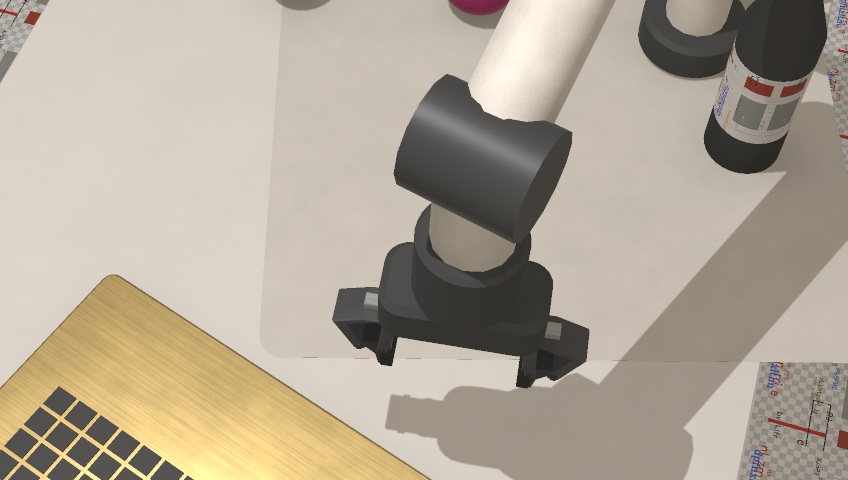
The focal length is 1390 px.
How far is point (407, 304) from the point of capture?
0.803 meters

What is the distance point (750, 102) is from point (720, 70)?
12.1 cm

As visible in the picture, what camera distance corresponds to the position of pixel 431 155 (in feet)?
2.260

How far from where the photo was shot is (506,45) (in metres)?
0.692

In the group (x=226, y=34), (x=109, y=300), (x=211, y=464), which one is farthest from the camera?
(x=226, y=34)

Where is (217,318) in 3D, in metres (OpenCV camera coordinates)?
(-0.149, 0.057, 0.999)

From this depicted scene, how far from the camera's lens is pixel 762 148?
3.438 ft

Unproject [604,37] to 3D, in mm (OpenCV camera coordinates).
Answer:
(149, -167, 1145)

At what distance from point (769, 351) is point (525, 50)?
40.6 centimetres

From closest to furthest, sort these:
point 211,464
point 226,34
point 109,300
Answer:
point 211,464 → point 109,300 → point 226,34

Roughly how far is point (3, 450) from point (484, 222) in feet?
1.368

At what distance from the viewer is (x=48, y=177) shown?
1060mm

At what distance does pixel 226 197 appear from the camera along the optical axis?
1054 millimetres

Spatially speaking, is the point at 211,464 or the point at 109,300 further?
the point at 109,300

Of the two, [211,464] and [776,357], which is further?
[776,357]

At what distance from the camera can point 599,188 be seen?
1.066 meters

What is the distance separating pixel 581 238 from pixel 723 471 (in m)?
0.205

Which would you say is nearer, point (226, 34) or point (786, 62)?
point (786, 62)

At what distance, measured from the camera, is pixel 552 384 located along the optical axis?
978 mm

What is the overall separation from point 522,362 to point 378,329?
0.305 feet

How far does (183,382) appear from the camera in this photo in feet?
3.146

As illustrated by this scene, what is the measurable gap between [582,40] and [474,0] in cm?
43.1

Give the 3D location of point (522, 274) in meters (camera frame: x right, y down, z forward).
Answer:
(0.055, 0.019, 0.773)
